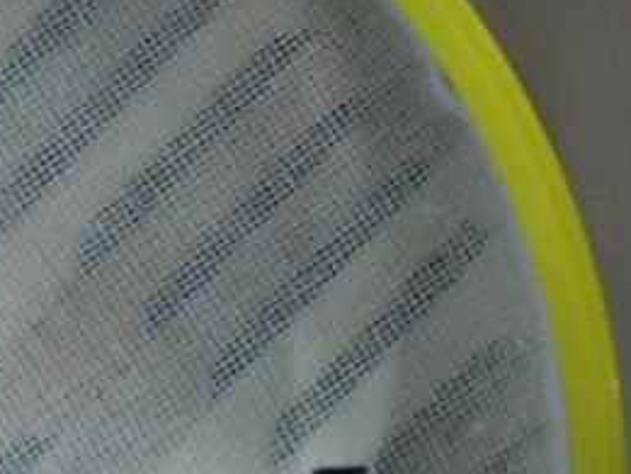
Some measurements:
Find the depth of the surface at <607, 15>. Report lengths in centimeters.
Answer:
18.8
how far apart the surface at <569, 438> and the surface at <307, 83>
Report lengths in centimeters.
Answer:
6.7
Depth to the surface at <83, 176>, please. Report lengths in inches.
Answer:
7.2
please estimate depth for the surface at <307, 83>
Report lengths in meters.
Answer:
0.173
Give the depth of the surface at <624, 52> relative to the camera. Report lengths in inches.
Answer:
7.4
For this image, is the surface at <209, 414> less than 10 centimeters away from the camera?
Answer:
Nope
